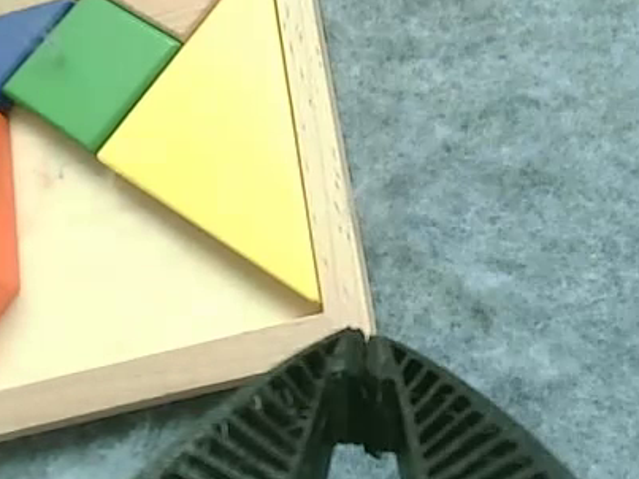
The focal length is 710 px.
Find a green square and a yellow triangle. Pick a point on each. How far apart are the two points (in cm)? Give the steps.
Green square: pixel (100, 59), depth ≈ 18.0 cm
Yellow triangle: pixel (206, 143), depth ≈ 16.8 cm
Gap across the image ≈ 3.7 cm
Depth gap = 18.0 - 16.8 = 1.2 cm
Total distance = sqrt(gap across the image^2 + depth gap^2) = sqrt(3.7^2 + 1.2^2) = 3.9 cm
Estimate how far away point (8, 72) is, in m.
0.184
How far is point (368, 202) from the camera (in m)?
0.167
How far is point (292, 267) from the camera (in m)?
0.155
